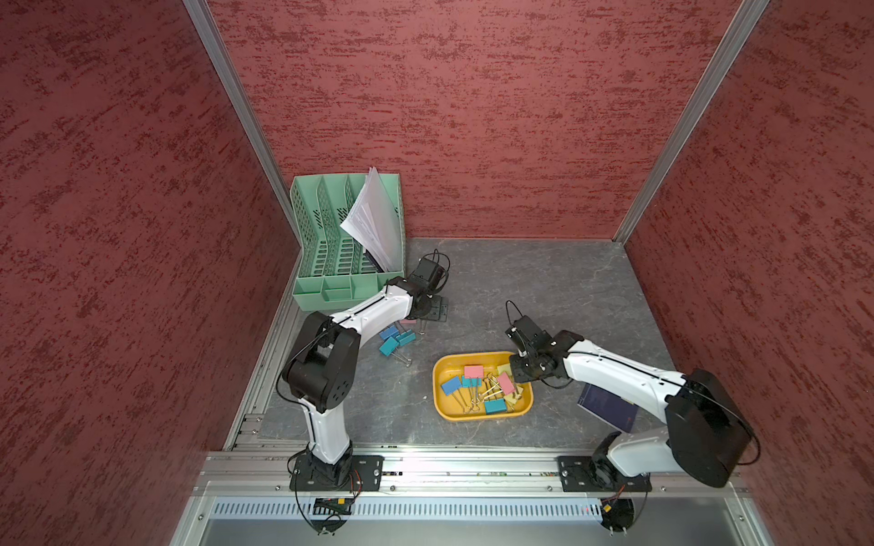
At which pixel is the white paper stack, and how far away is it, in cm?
(374, 216), 95.0 cm
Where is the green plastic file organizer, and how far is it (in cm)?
(334, 264), 113.4 cm
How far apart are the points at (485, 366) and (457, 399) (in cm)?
11.6
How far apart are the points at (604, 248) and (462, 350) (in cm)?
67.2
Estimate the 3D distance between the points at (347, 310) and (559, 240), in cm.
92.5
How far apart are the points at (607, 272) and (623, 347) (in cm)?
28.3
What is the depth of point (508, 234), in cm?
126.2
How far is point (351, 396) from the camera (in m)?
0.874
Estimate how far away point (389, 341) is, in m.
0.948
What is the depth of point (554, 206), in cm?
115.7
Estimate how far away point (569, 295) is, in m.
1.080
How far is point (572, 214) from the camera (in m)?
1.184
